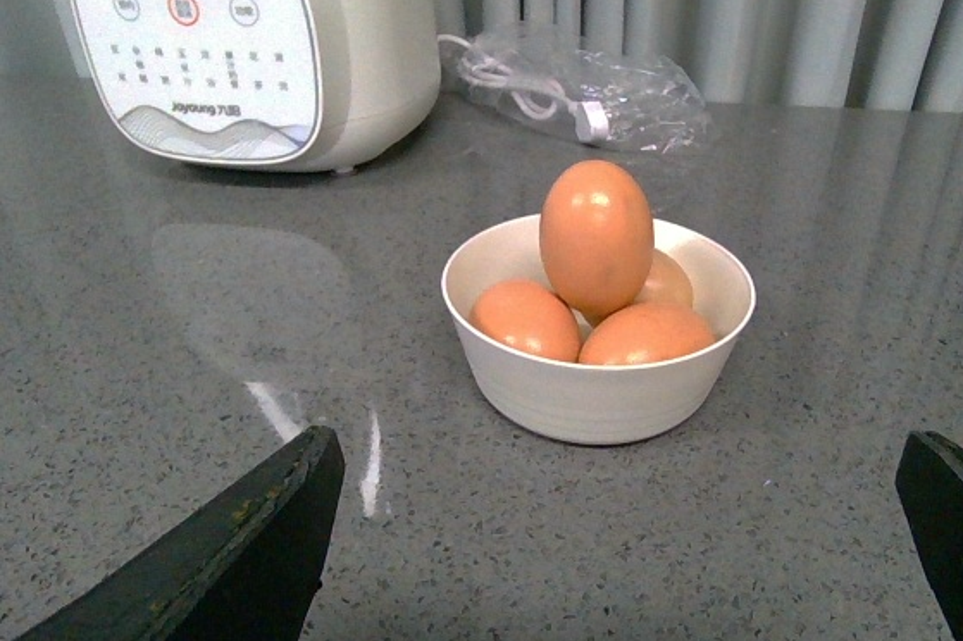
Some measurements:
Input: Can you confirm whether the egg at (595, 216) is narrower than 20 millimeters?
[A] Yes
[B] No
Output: B
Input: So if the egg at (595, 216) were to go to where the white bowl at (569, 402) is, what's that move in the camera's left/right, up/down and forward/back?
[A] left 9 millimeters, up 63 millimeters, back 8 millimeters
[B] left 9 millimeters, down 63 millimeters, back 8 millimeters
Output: B
